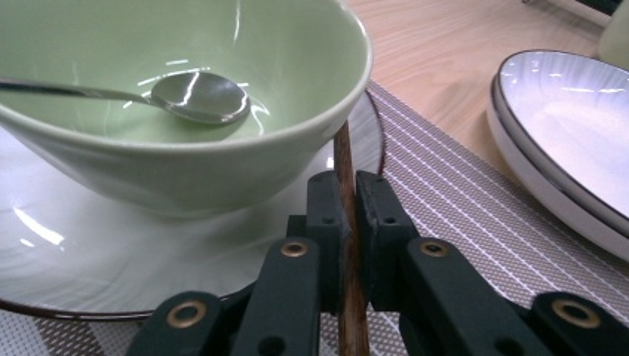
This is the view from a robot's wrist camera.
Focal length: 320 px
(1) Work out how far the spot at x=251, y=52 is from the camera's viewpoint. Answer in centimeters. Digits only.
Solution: 16.8
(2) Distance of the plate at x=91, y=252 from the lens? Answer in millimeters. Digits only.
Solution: 121
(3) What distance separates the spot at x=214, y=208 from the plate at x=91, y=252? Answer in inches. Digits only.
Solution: 2.1
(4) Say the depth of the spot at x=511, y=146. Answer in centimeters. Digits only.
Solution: 17.3
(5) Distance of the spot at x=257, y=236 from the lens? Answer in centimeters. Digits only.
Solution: 13.9
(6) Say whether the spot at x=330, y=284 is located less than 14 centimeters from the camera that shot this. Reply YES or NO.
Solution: YES.
